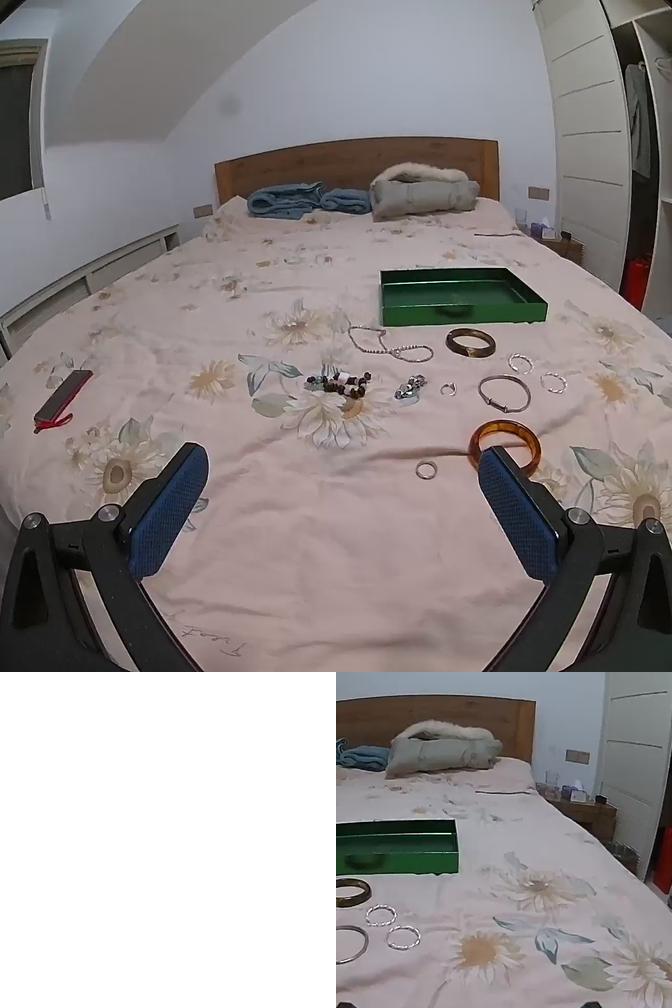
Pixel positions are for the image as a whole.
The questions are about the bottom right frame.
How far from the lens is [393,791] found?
118.8cm

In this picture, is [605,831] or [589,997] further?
[605,831]

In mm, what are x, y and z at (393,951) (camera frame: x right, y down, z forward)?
(-115, 114, 307)

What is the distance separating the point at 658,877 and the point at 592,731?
106.6 centimetres

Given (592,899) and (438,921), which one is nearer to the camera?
(438,921)

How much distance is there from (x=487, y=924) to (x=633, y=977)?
0.580 ft

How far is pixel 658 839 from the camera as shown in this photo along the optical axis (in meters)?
1.52

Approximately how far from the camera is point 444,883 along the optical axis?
46.3cm

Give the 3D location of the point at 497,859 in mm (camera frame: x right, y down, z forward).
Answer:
(-11, 34, 561)

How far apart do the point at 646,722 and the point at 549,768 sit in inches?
29.32

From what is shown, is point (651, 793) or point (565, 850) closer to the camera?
point (565, 850)

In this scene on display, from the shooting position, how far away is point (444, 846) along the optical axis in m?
0.62

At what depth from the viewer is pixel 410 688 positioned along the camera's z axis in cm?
180.8

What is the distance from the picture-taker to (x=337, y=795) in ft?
3.73

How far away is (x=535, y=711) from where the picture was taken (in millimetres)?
1952

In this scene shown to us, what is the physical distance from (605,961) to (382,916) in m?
0.27

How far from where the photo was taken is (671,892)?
1355mm

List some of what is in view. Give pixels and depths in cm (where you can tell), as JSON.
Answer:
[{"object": "dark brown bangle", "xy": [345, 891]}, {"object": "bed", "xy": [578, 930], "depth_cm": 36.8}, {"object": "green tray", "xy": [420, 865], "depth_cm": 48.6}, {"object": "thin silver bracelet", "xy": [340, 944]}]
